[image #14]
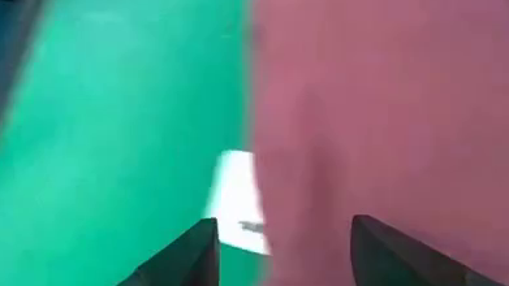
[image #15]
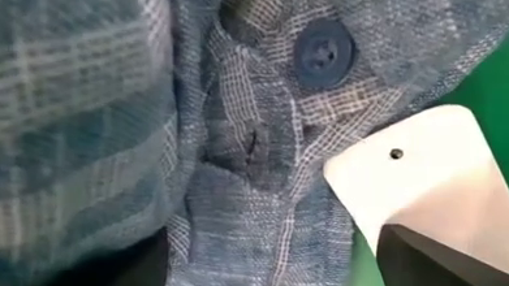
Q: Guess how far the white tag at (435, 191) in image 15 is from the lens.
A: About 97mm.
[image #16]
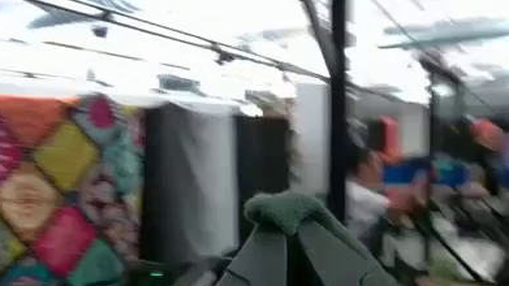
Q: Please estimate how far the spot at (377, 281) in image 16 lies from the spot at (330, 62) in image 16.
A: About 710mm.
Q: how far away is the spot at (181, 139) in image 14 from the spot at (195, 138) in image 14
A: About 7mm.
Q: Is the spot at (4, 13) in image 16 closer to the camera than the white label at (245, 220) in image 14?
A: No.
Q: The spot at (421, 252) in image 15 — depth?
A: About 88mm.
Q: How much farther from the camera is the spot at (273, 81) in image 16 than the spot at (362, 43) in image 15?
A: 4508mm.
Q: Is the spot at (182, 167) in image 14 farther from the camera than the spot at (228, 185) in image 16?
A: No.
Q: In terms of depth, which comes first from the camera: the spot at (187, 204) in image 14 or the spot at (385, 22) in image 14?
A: The spot at (385, 22) in image 14.
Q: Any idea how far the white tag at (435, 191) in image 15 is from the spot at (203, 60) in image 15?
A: About 60mm.
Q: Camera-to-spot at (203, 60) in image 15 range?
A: About 93mm.
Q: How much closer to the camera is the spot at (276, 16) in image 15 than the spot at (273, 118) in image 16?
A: 3553mm.
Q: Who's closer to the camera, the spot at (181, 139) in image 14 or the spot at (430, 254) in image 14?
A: The spot at (430, 254) in image 14.
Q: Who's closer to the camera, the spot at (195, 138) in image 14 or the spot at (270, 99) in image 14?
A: The spot at (270, 99) in image 14.
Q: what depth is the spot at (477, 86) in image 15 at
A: About 94mm.
